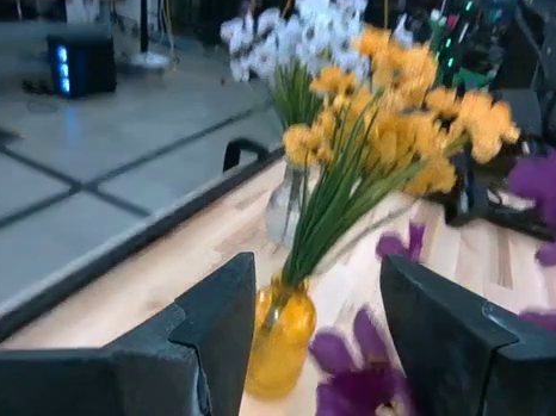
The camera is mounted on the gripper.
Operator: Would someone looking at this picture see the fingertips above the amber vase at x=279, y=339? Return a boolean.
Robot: true
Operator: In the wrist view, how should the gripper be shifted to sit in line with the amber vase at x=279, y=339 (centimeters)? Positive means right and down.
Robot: [-1.4, +17.0]
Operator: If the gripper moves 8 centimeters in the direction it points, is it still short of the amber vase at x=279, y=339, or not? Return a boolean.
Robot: true
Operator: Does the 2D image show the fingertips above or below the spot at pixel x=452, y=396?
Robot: above
